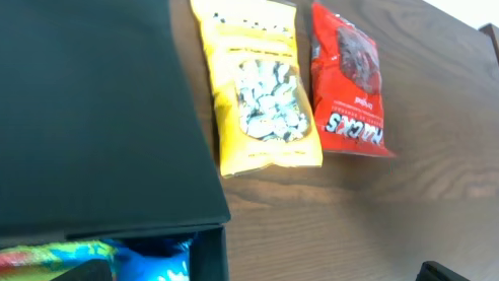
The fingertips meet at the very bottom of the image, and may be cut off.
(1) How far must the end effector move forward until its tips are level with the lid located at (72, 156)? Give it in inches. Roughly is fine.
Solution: The lid located at (72, 156): 3 in.
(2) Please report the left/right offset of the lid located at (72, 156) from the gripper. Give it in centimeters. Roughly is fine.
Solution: About 9 cm left.
